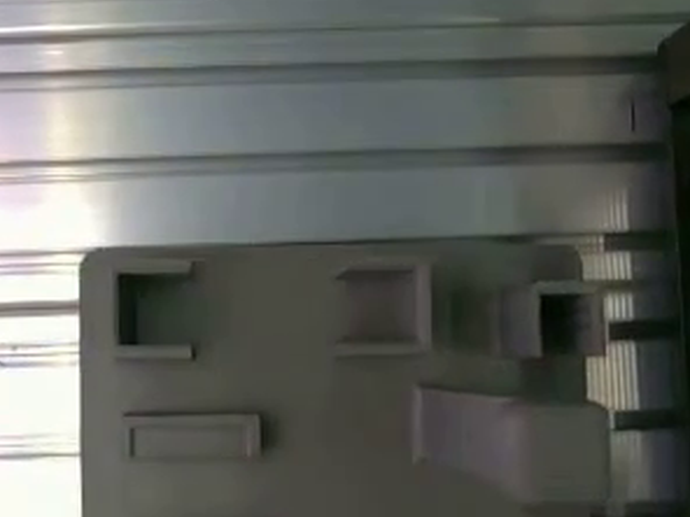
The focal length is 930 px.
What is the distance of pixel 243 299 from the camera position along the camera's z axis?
39.2 cm

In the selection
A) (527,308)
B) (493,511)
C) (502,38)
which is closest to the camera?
(527,308)

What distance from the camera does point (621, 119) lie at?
0.43 metres

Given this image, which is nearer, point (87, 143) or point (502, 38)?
point (87, 143)

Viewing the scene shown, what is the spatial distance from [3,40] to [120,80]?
0.05 m

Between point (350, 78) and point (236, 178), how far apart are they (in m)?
0.07

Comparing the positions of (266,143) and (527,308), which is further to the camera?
(266,143)

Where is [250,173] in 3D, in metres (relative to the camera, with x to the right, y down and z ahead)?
(-0.042, -0.037, 0.404)

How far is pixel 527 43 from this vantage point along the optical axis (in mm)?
431

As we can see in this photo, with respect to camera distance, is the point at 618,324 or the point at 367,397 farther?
the point at 618,324

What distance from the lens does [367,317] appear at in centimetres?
40.0

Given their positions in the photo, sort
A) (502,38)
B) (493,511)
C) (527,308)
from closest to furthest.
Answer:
(527,308), (493,511), (502,38)

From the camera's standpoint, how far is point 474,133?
1.386 ft

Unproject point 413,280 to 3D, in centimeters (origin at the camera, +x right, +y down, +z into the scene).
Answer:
(2.6, 0.9, 36.9)

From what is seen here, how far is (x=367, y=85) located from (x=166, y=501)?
0.659 ft

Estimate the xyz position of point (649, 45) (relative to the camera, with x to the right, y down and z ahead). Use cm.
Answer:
(13.4, -9.5, 44.0)

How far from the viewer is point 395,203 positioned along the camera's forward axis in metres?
0.41

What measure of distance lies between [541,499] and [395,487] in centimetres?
14.0

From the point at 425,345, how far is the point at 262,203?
3.81 inches

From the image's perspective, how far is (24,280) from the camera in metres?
0.38

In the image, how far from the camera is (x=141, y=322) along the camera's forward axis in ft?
1.26

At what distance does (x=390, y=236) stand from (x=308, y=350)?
2.45 inches

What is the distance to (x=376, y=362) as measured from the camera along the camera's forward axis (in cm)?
39.9
